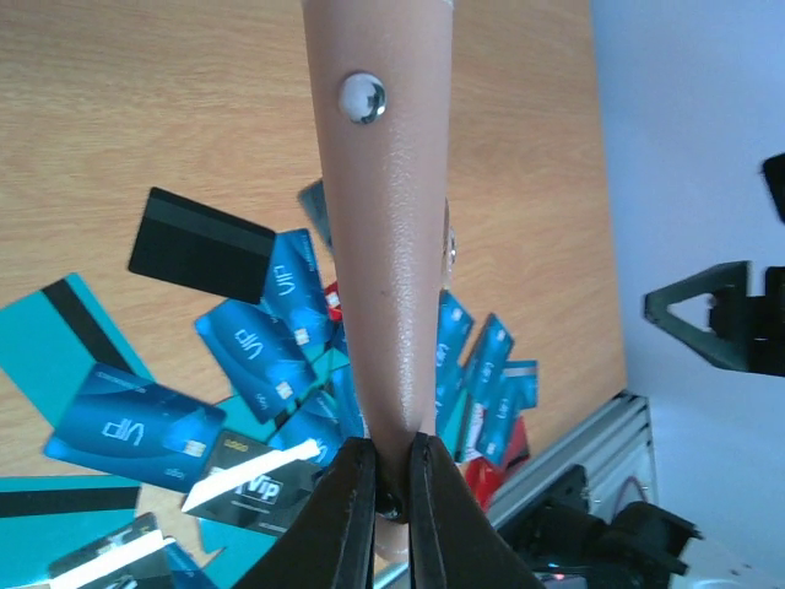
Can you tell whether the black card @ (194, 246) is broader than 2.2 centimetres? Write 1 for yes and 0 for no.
1

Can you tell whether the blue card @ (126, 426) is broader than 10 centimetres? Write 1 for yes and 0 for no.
0

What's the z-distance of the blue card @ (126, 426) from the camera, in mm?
Roughly 275 millimetres

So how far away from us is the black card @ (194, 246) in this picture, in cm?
Roughly 30.1 centimetres

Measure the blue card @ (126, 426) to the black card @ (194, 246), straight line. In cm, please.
Roughly 11.3 centimetres

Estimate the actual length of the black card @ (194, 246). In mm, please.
Roughly 82 millimetres

